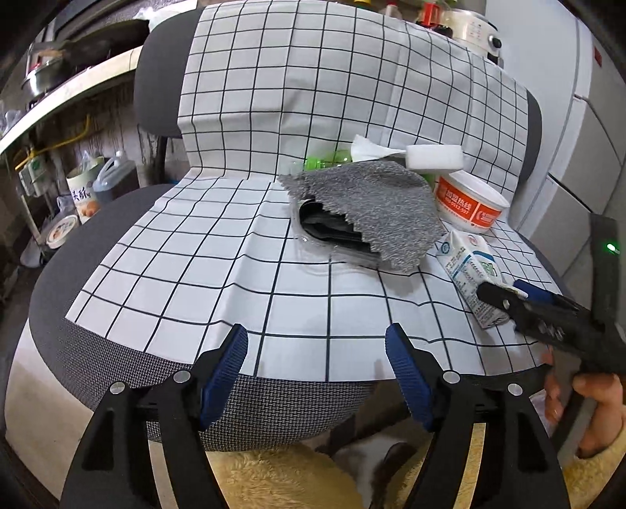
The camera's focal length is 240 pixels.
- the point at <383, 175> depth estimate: 23 centimeters.
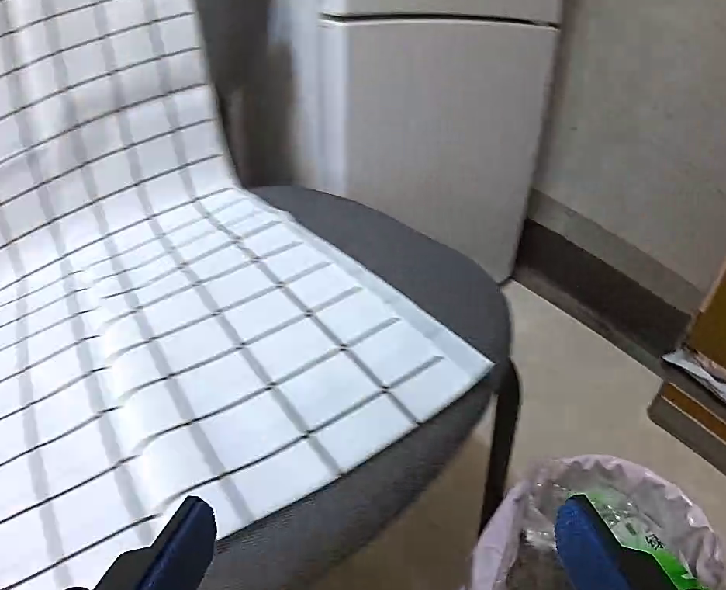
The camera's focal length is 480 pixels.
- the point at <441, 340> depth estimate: 27 centimeters.
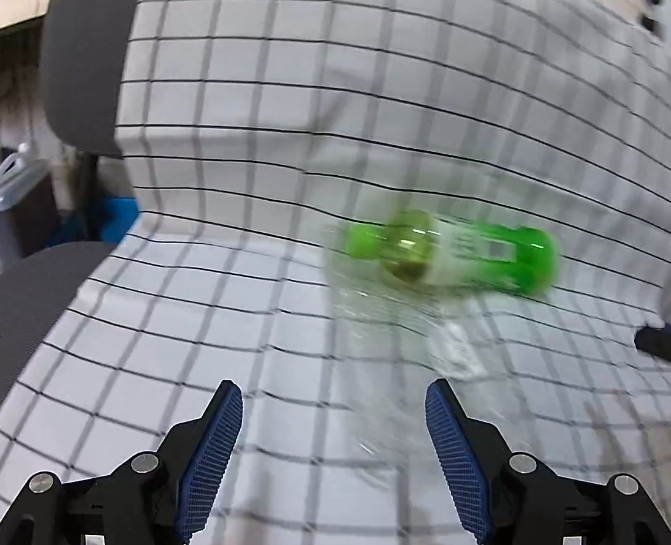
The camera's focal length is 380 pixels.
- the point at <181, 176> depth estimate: 32 centimeters.
